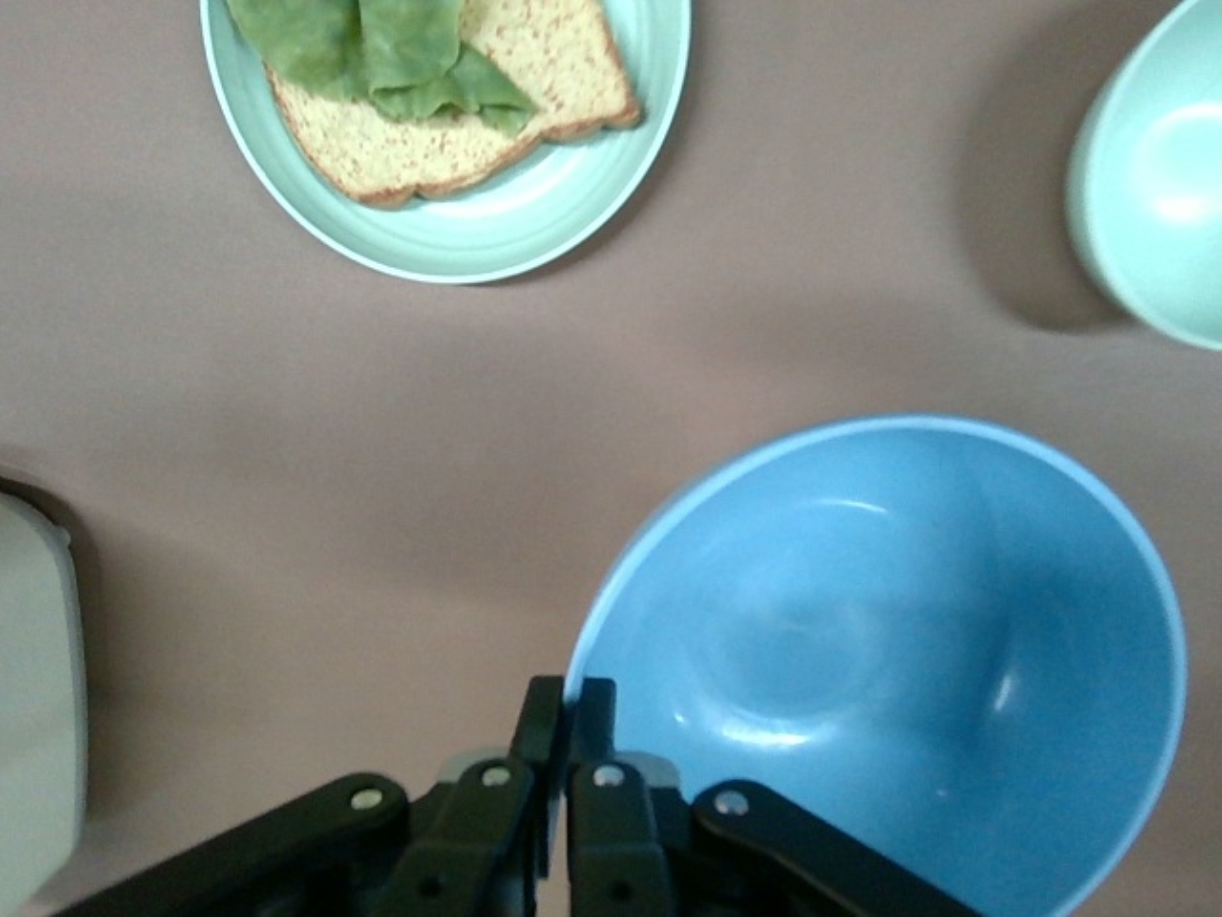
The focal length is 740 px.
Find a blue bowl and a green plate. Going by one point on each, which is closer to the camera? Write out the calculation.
Blue bowl: at (905, 621), depth ≈ 18.9 cm
Green plate: at (545, 205), depth ≈ 32.4 cm
Depths: 18.9 < 32.4
Closer to the camera: blue bowl
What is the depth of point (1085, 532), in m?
0.15
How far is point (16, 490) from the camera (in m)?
0.39
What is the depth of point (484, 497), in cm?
37.3
